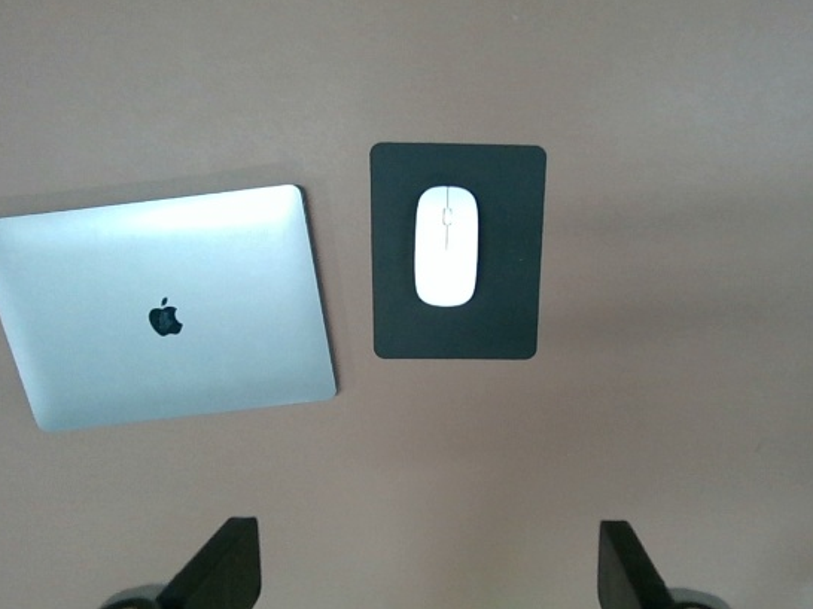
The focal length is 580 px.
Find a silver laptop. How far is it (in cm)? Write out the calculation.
Pixel: (177, 305)
Opposite edges: (5, 327), (317, 291)
Size in pixels = √((317 - 5)² + (327 - 291)²) = 314 px
Real size ≈ 30.3 cm
Depth = focal length · real size / size in pixels = 580 · 30.3 / 314 = 56.0 cm
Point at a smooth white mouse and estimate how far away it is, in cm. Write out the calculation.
Pixel: (448, 221)
Opposite edges: (445, 186), (445, 305)
Size in pixels = 305 - 186 = 119 px
Real size ≈ 11.2 cm
Depth = focal length · real size / size in pixels = 580 · 11.2 / 119 = 54.6 cm
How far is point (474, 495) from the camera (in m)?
0.634
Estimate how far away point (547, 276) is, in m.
0.573
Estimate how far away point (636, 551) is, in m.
0.132
